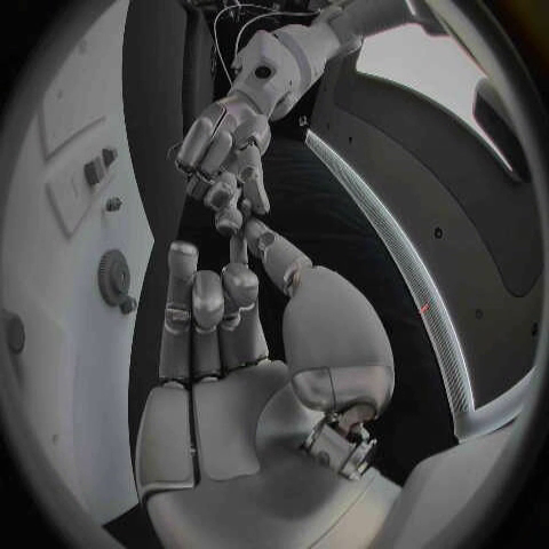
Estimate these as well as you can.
From the camera, how far is the point at (167, 198), in centimeters? Digits only. 36.9
Looking at this photo, is the point at (135, 235) farther from the camera than the point at (153, 256)? Answer yes or no. no
How far does the camera sit from the point at (391, 270), in centimeters? Digits only. 115.5
Answer this for the image: the point at (396, 319) closer to the camera than the point at (383, 268)? Answer yes or no. yes
Quick one: depth of the point at (380, 271), in centimeters? Digits only. 111.2
Taking depth into account, what's the distance between the point at (135, 235) and the point at (383, 268), in centimeters? Digits only. 155.4
